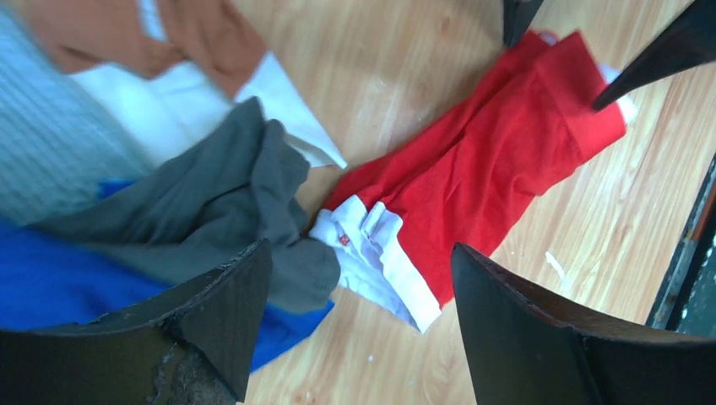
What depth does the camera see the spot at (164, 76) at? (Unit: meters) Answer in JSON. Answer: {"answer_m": 0.198}
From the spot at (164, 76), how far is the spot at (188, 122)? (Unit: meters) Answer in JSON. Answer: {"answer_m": 0.027}
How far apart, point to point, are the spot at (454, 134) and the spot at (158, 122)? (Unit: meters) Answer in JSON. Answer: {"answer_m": 0.173}
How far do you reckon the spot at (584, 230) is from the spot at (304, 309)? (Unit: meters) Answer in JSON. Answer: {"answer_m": 0.227}
